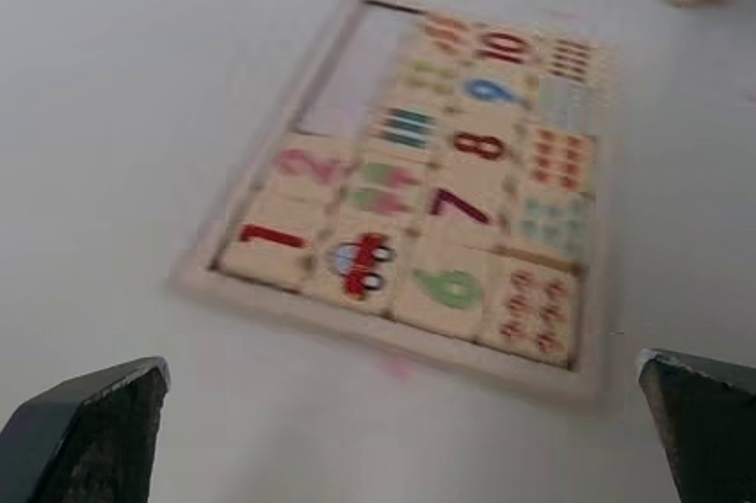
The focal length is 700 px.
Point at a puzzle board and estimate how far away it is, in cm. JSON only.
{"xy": [413, 208], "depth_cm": 23.4}
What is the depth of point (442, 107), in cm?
27.3
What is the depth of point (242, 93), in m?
0.276
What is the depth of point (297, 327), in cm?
20.4
